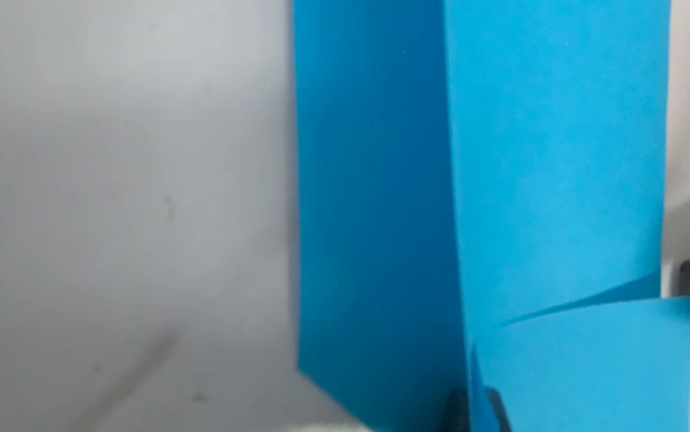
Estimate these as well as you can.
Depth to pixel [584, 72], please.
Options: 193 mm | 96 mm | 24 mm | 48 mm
96 mm
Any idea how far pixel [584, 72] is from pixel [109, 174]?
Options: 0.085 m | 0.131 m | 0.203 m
0.085 m
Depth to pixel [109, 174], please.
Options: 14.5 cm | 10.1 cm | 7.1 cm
7.1 cm
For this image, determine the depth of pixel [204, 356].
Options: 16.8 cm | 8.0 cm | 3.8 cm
8.0 cm
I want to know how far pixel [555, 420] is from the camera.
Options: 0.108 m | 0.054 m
0.108 m
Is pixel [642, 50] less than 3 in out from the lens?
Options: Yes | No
No
